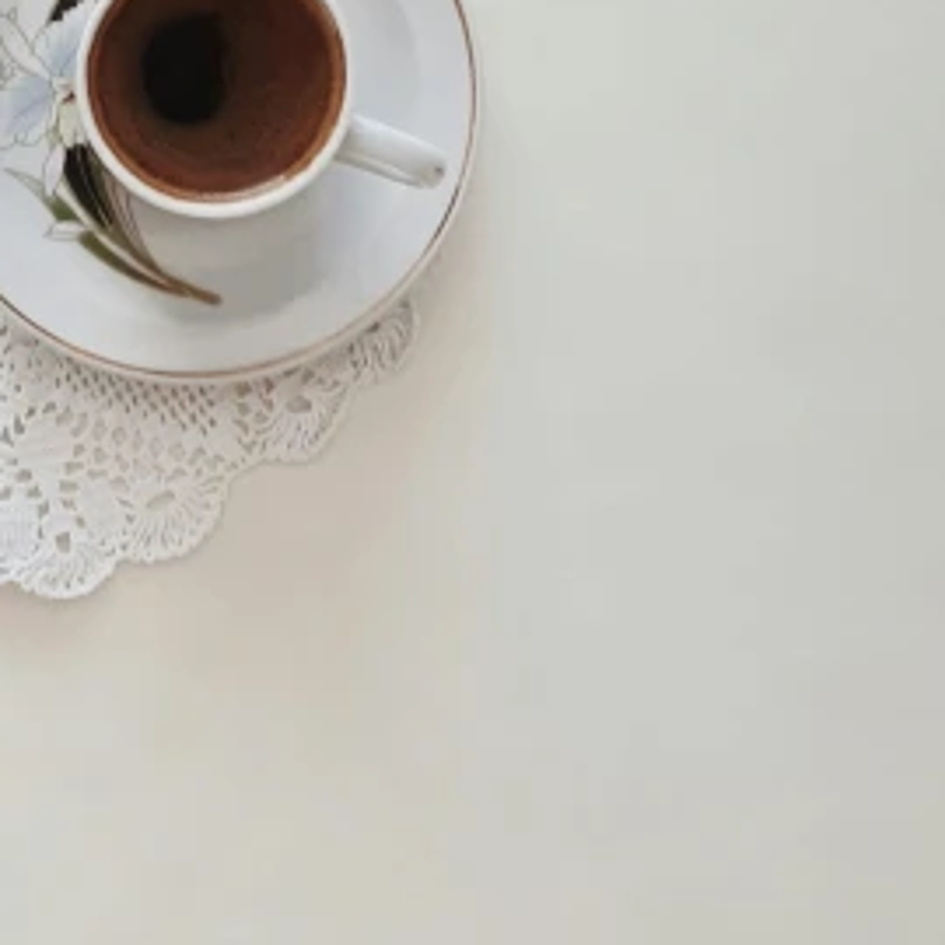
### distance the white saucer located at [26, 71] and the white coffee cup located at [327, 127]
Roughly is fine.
74 mm

